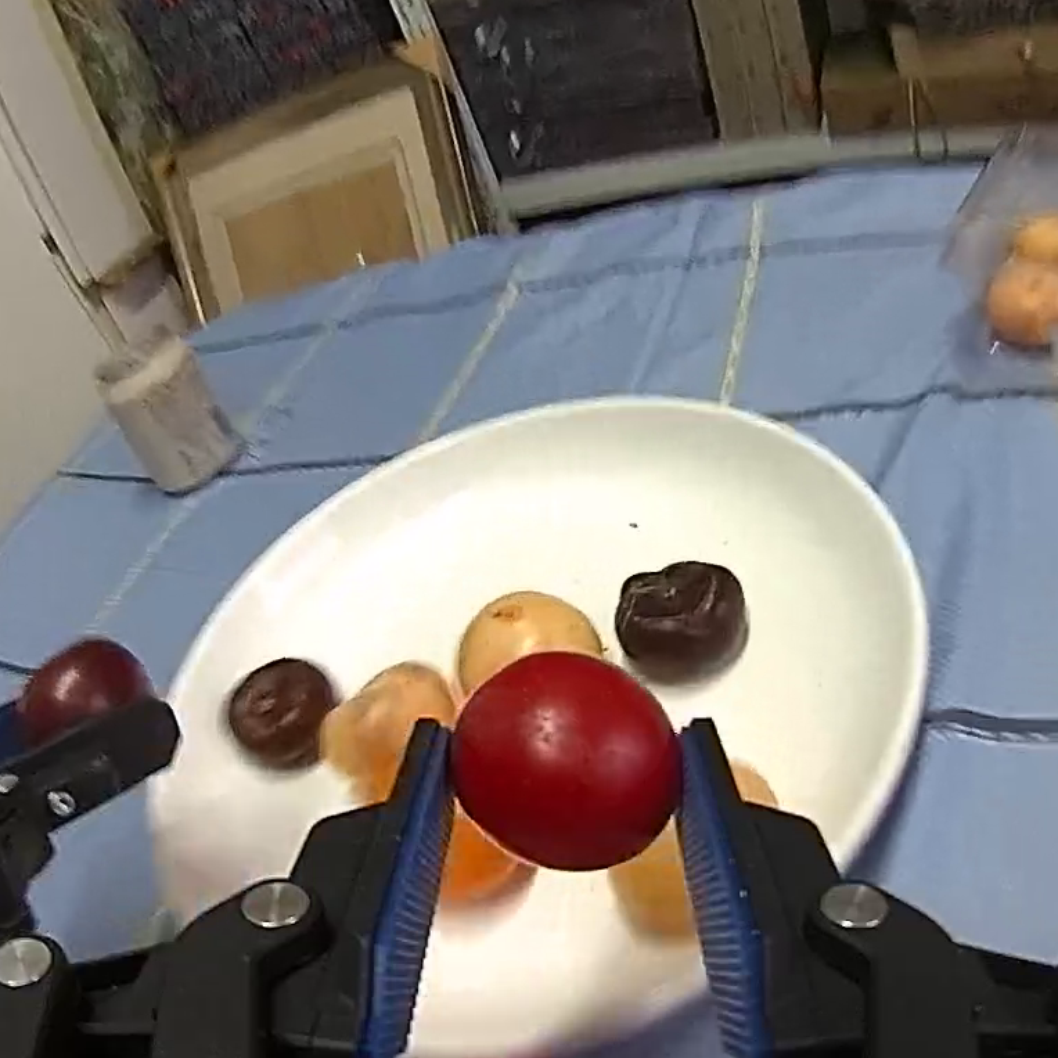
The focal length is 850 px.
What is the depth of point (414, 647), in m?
0.319
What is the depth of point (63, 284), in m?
1.327
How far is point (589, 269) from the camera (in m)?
0.526
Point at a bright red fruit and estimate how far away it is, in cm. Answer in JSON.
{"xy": [92, 676], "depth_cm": 18.0}
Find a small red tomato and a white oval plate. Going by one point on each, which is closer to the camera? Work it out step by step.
Small red tomato: pixel (561, 751), depth ≈ 10.7 cm
White oval plate: pixel (561, 501), depth ≈ 34.7 cm
Compare the depths: 10.7 < 34.7
Closer: small red tomato
